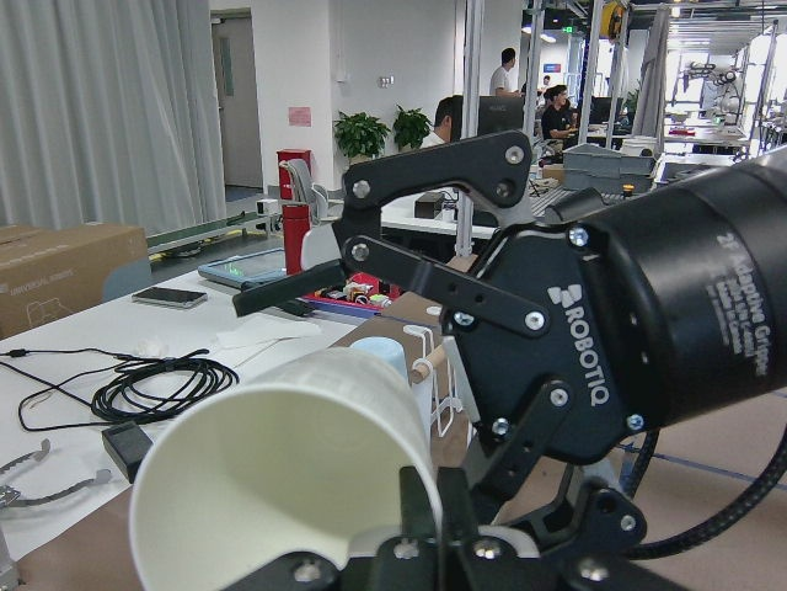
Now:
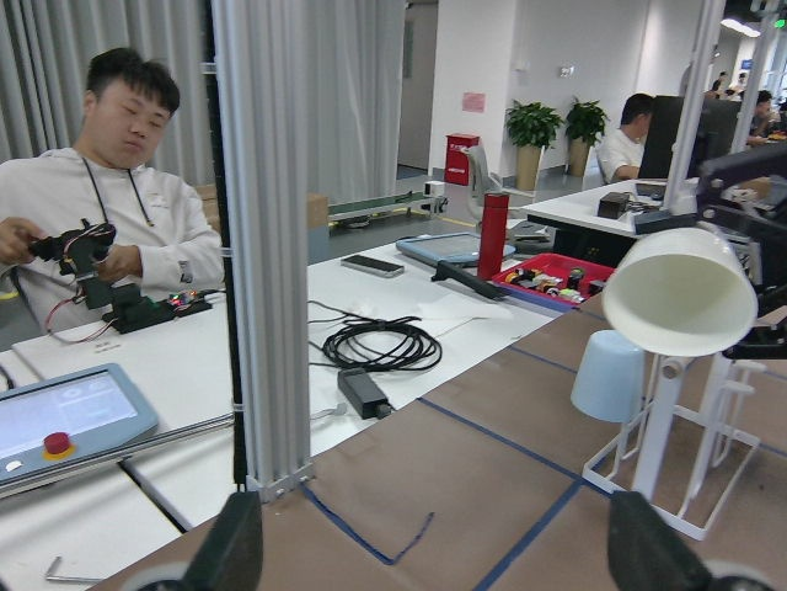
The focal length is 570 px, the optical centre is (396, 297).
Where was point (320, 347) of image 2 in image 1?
[89, 404]
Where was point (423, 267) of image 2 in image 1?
[229, 291]
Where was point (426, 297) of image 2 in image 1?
[227, 324]
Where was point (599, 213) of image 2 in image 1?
[416, 214]
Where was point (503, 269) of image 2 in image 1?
hidden
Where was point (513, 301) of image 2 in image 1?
[323, 314]
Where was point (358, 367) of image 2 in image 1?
[129, 421]
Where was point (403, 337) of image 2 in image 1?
[192, 375]
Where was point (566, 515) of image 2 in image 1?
hidden
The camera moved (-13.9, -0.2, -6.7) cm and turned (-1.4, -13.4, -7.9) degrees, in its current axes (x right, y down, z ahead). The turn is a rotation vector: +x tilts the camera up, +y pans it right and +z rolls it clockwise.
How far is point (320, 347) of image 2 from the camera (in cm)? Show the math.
Match in image 1: (89, 404)
Lens distortion: small
Without the rotation = (89, 404) rotated by (1.4, 13.4, 7.9) degrees = (235, 350)
Disparity in x = 235 - 320 = -85 px
Pixels from centre = 235 - 396 = -161 px
Depth = (focal length × move right - pixels from centre × move ahead) / disparity = (570 × (-13.9) - (-161) × (-6.7)) / (-85) = (-7923 - 1078.7) / (-85) = -9001.7 / (-85) = 105.9 cm
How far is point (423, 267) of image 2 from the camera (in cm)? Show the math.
Match in image 1: (229, 291)
Lens distortion: small
Without the rotation = (229, 291) rotated by (1.4, 13.4, 7.9) degrees = (370, 264)
Disparity in x = 370 - 423 = -53 px
Pixels from centre = 370 - 396 = -26 px
Depth = (focal length × move right - pixels from centre × move ahead) / disparity = (570 × (-13.9) - (-26) × (-6.7)) / (-53) = (-7923 - 174.2) / (-53) = -8097.2 / (-53) = 152.8 cm
